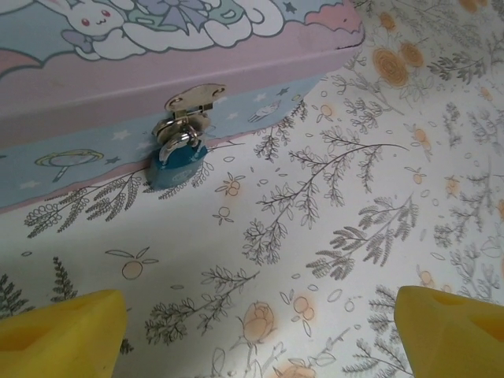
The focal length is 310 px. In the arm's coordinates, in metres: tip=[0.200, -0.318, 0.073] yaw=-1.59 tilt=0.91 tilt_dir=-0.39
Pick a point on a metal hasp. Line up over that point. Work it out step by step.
Metal hasp: pixel (195, 98)
Going straight down, the gripper lands at: (207, 304)
Error right in the image ≈ -0.025 m
Error up in the image ≈ 0.064 m
Image right, in the arm's axes = (cos(yaw), sin(yaw)) = (cos(-1.59), sin(-1.59)) = (-0.019, -1.000)
Image up, in the arm's axes = (-sin(yaw), cos(yaw)) = (1.000, -0.019)
Move = error right × image right + error up × image up = -0.025 × (-0.019, -1.000) + 0.064 × (1.000, -0.019) = (0.064, 0.024) m
New position = tip + move = (0.200, -0.318) + (0.064, 0.024) = (0.264, -0.294) m
Length of the move = √(0.064² + 0.024²) = 0.068 m
Lined up before moving (within 0.02 m)? 0.068 ≥ 0.02, so no
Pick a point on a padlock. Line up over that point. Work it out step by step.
Padlock: pixel (179, 161)
Going straight down, the gripper lands at: (207, 304)
Error right in the image ≈ -0.023 m
Error up in the image ≈ 0.058 m
Image right, in the arm's axes = (cos(yaw), sin(yaw)) = (cos(-1.59), sin(-1.59)) = (-0.019, -1.000)
Image up, in the arm's axes = (-sin(yaw), cos(yaw)) = (1.000, -0.019)
Move = error right × image right + error up × image up = -0.023 × (-0.019, -1.000) + 0.058 × (1.000, -0.019) = (0.058, 0.022) m
New position = tip + move = (0.200, -0.318) + (0.058, 0.022) = (0.258, -0.296) m
Length of the move = √(0.058² + 0.022²) = 0.062 m
Lined up before moving (within 0.02 m)? 0.062 ≥ 0.02, so no
